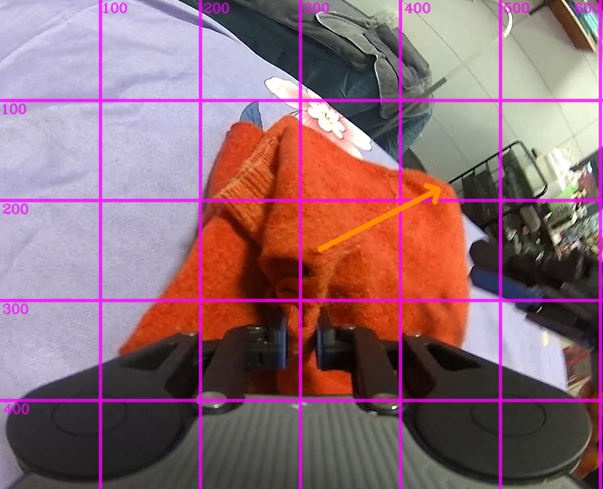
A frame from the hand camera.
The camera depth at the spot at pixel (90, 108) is 0.146 metres.
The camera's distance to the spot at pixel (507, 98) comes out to 0.953 metres.
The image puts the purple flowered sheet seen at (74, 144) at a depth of 0.134 metres.
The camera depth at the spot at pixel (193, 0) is 0.538 metres.
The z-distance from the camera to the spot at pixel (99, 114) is 0.150 metres.
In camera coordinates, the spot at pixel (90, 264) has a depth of 0.122 metres.
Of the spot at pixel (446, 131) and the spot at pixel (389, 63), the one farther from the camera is the spot at pixel (446, 131).
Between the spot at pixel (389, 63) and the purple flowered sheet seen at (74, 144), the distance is 0.614 metres.
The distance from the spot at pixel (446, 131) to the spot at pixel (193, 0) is 1.133 metres.
